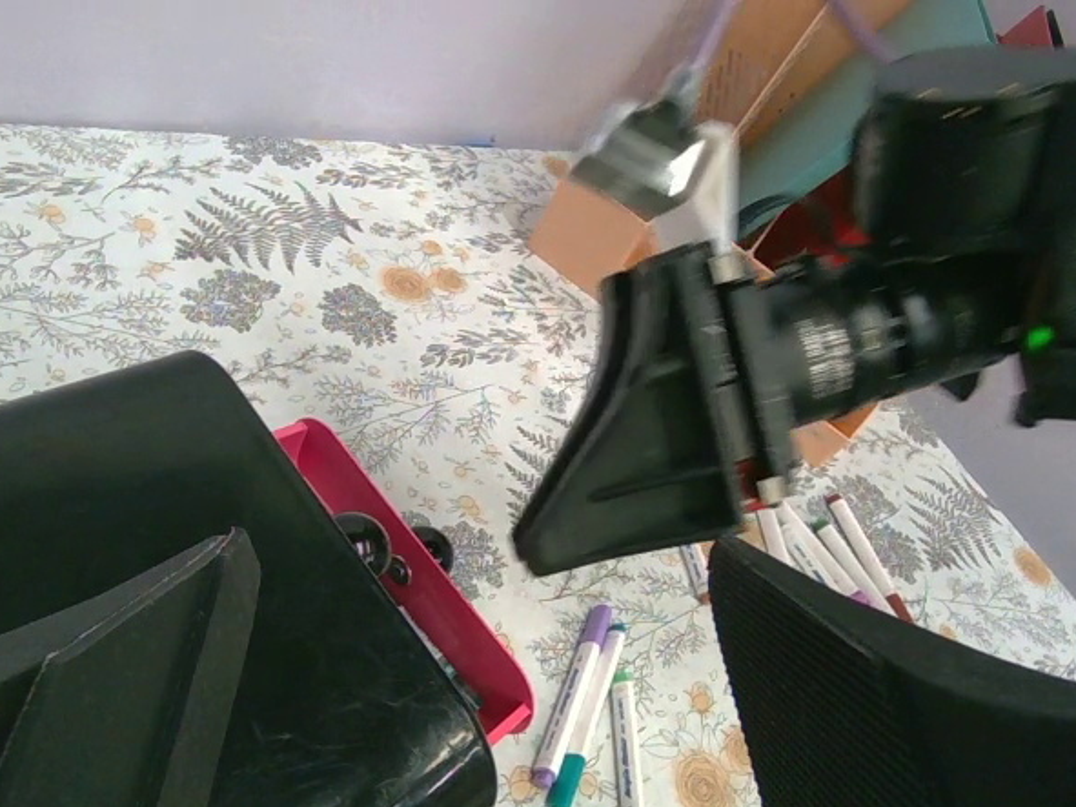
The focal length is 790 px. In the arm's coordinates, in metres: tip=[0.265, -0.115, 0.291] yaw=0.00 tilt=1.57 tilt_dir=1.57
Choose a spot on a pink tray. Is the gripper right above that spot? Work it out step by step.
Pink tray: at (448, 620)
Going straight down, the gripper lands at: (354, 720)
Offset right in the image: about 0.056 m
Offset up in the image: about 0.083 m
Image right, in the arm's axes = (cos(yaw), sin(yaw)) = (cos(0.00), sin(0.00)) = (1.000, 0.000)
Image up, in the arm's axes = (-sin(yaw), cos(yaw)) = (0.000, 1.000)
Move = offset right * image right + offset up * image up = 0.056 * (1.000, 0.000) + 0.083 * (0.000, 1.000) = (0.056, 0.083) m
Goal = tip + move = (0.265, -0.115) + (0.056, 0.083) = (0.321, -0.032) m
Distance to move = sqrt(0.056^2 + 0.083^2) = 0.100 m
Lined up (within 0.02 m)? 0.100 >= 0.02, so no
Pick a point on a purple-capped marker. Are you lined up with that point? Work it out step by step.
Purple-capped marker: at (578, 682)
Going straight down, the gripper lands at: (354, 720)
Offset right in the image: about 0.164 m
Offset up in the image: about 0.104 m
Image right, in the arm's axes = (cos(yaw), sin(yaw)) = (cos(0.00), sin(0.00)) = (1.000, 0.000)
Image up, in the arm's axes = (-sin(yaw), cos(yaw)) = (0.000, 1.000)
Move = offset right * image right + offset up * image up = 0.164 * (1.000, 0.000) + 0.104 * (0.000, 1.000) = (0.164, 0.104) m
Goal = tip + move = (0.265, -0.115) + (0.164, 0.104) = (0.429, -0.011) m
Distance to move = sqrt(0.164^2 + 0.104^2) = 0.194 m
Lined up (within 0.02 m)? 0.194 >= 0.02, so no
